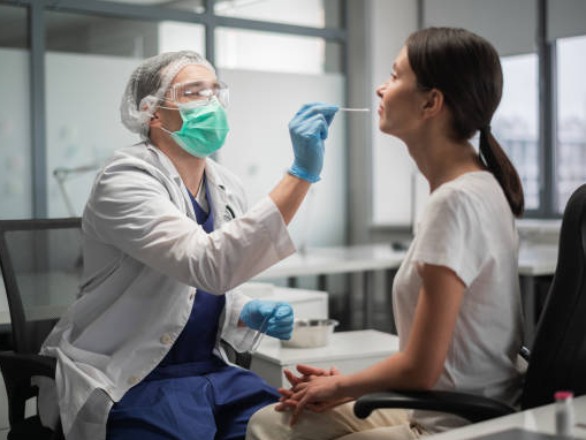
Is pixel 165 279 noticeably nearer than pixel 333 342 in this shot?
Yes

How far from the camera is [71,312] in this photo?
1699 mm

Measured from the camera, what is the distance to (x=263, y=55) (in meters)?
5.00

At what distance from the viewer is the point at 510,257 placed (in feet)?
4.16

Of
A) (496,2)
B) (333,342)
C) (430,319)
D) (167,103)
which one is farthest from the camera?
(496,2)

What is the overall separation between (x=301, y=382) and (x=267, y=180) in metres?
3.71

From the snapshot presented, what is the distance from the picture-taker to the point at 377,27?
535 cm

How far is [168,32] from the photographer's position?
454 centimetres

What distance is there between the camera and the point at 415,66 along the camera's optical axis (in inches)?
51.8

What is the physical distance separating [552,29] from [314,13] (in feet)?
5.47

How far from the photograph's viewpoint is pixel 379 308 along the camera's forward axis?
5.22 meters

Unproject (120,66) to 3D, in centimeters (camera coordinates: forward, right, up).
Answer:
(429, -103, 92)

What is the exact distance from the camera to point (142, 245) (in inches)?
61.0

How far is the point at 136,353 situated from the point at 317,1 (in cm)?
420

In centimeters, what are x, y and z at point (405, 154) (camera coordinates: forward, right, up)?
(558, 87, 50)

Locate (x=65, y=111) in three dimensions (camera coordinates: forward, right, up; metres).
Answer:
(4.11, -1.30, 0.62)

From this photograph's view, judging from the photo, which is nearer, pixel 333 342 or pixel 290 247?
pixel 290 247

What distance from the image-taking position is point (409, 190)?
5.58 m

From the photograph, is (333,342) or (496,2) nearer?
(333,342)

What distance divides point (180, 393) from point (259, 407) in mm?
211

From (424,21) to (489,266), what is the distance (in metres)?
4.52

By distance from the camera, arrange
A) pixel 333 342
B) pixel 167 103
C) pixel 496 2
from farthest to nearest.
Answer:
pixel 496 2 > pixel 333 342 > pixel 167 103

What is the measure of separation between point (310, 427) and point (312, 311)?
1604 mm
